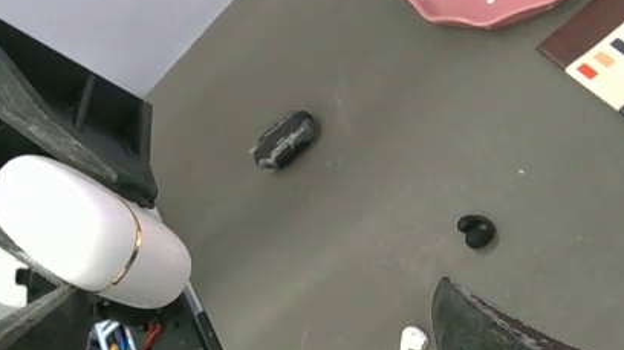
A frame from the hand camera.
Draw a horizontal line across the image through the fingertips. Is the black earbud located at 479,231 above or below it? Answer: above
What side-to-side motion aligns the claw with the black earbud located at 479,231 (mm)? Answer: right 149 mm
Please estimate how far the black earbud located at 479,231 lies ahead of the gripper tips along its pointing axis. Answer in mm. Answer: 184 mm
